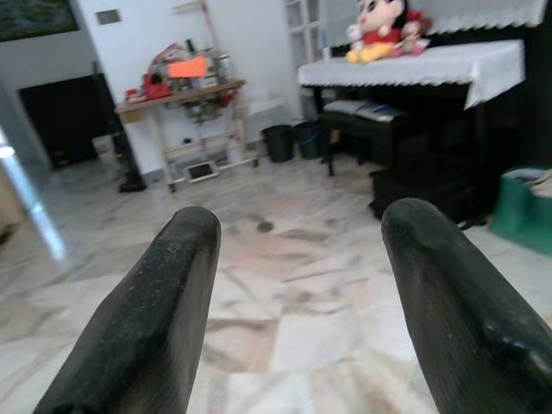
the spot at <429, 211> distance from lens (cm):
9
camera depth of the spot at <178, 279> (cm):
7
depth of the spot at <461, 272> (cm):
7
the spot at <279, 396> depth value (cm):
99
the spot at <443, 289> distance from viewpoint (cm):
7
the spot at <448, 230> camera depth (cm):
8
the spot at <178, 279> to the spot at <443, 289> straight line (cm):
5
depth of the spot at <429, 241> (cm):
8
